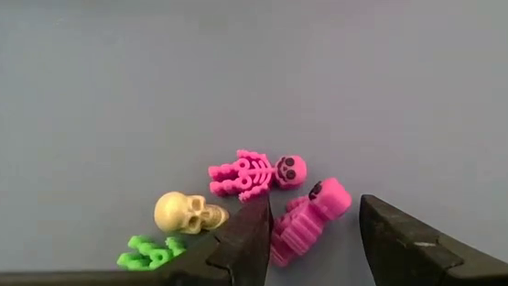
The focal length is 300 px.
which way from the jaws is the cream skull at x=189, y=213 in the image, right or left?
left
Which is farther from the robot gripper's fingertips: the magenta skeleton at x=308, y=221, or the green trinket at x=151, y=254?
green trinket
